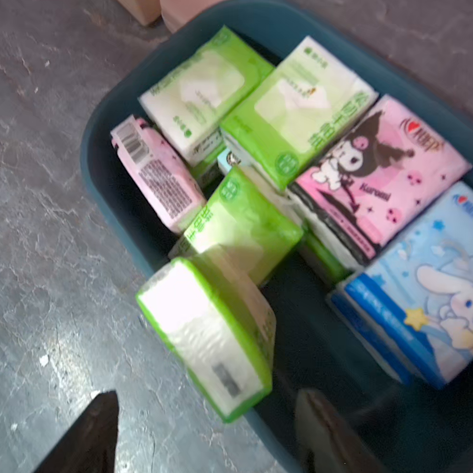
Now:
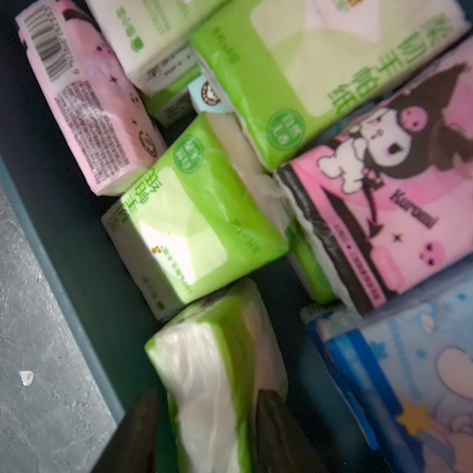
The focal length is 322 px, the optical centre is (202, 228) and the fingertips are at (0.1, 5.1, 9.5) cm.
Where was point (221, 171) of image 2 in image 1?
[252, 194]
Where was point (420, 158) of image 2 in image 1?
[371, 163]
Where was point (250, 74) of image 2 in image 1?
[260, 137]
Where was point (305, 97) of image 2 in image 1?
[294, 144]
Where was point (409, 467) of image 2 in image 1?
[424, 354]
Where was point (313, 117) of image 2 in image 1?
[302, 153]
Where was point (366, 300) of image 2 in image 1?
[362, 253]
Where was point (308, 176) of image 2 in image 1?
[307, 184]
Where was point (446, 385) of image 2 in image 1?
[426, 289]
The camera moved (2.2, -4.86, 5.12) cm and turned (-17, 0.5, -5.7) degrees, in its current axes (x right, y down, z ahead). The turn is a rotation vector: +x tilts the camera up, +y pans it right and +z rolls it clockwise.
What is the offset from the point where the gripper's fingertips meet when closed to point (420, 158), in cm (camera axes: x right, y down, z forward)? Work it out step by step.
In image 1: (371, 163)
Lens distortion: small
Without the rotation = (371, 163) rotated by (17, -0.5, 5.7) degrees = (396, 74)
Parallax in y = 74 - 158 = -84 px
Pixels from centre = 74 - 228 = -154 px
Depth = (focal length * move down - pixels from centre * move ahead) / parallax = (322 * (-4.86) - (-154) * 5.12) / (-84) = (-1564.92 - (-788.48)) / (-84) = -776.44 / (-84) = 9.2 cm
Right of the camera ≈ 6.2 cm
Down from the camera ≈ -1.8 cm
From the fingertips = (right, down, depth) - fingertips = (6.2, -1.8, 9.2) - (0.1, 5.1, 9.5) = (6.1, -6.9, -0.3) cm
If I closed now, would that point be between the fingertips? no
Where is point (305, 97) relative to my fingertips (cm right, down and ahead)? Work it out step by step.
In image 1: (294, 144)
Lens distortion: small
Without the rotation = (294, 144) rotated by (17, -0.5, 5.7) degrees = (317, 42)
Parallax in y = 42 - 97 = -55 px
Pixels from centre = 42 - 228 = -186 px
Depth = (focal length * move down - pixels from centre * move ahead) / parallax = (322 * (-4.86) - (-186) * 5.12) / (-55) = (-1564.92 - (-952.32)) / (-55) = -612.6 / (-55) = 11.1 cm
Right of the camera ≈ 3.6 cm
Down from the camera ≈ -4.2 cm
From the fingertips = (right, down, depth) - fingertips = (3.6, -4.2, 11.1) - (0.1, 5.1, 9.5) = (3.5, -9.3, 1.6) cm
If I closed now, would that point be between the fingertips? no
